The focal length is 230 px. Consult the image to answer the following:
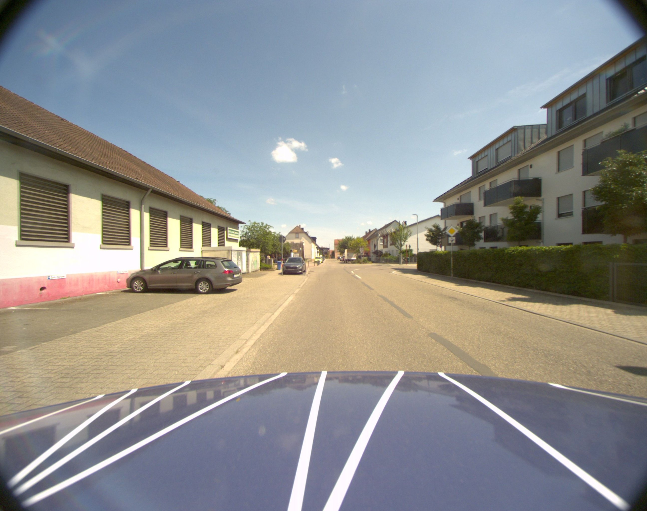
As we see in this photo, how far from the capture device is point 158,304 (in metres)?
7.77

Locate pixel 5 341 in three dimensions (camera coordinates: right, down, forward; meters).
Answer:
(-6.22, 1.62, 4.43)

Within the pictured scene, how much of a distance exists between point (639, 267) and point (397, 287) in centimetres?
743

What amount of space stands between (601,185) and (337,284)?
10601 mm

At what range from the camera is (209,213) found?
16892 millimetres

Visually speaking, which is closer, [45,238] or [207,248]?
[45,238]

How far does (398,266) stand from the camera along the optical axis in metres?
30.6

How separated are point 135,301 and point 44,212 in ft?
12.8

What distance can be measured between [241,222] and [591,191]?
73.5ft

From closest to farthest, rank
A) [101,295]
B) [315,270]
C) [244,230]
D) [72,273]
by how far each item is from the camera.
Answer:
[72,273] < [101,295] < [315,270] < [244,230]

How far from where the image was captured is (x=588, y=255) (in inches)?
299

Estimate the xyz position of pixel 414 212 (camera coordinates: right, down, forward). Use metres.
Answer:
(10.22, -5.16, 25.87)

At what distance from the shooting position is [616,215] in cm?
730

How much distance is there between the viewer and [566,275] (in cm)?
832

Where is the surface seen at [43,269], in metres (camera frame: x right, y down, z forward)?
(-9.08, 0.36, 7.32)

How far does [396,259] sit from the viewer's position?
4073 centimetres

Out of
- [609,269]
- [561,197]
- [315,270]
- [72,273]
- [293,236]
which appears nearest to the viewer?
[609,269]

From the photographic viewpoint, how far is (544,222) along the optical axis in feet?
47.5

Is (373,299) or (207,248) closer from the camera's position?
(373,299)

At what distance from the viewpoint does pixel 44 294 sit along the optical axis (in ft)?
23.9

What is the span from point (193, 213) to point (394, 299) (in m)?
14.2

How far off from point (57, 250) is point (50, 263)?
47cm

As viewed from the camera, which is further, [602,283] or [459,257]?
[459,257]
